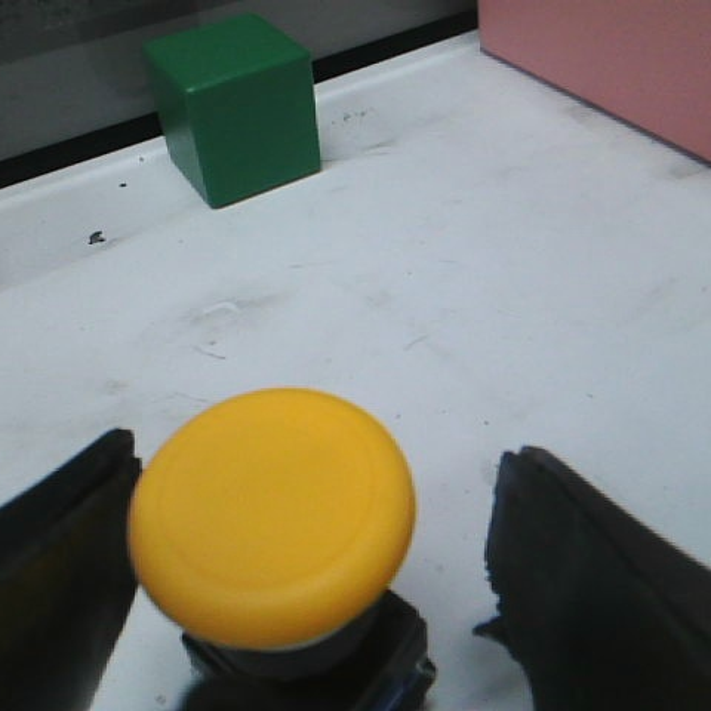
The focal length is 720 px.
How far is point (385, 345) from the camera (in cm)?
22.1
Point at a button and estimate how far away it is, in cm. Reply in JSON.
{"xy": [273, 517], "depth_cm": 9.2}
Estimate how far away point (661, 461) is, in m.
0.183
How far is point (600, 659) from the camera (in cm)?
8.7
